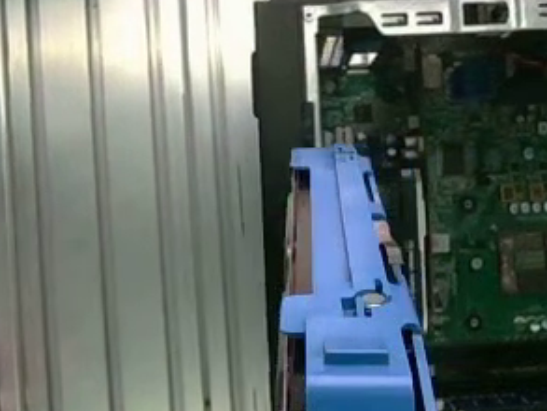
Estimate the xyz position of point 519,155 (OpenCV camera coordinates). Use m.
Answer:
(0.157, -0.032, 0.465)

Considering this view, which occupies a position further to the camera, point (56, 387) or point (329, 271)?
point (56, 387)

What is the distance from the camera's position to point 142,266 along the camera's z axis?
19.35 inches

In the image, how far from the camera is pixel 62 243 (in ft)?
1.618

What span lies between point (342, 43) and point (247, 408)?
0.258m

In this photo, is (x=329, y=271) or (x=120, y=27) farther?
(x=120, y=27)

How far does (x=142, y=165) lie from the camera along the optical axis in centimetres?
49.1

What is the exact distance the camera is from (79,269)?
0.493m

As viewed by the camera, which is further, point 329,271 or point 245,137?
point 245,137

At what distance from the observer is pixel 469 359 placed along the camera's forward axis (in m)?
0.464

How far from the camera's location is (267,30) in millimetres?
313

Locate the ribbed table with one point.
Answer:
(155, 180)

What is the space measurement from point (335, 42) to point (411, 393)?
0.244 metres

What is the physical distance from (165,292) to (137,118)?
0.379 ft

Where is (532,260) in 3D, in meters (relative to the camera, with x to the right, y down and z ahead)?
(0.164, 0.034, 0.465)

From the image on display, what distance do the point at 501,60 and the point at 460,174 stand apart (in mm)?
98

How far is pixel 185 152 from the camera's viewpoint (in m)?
0.490

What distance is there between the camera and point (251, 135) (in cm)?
48.9
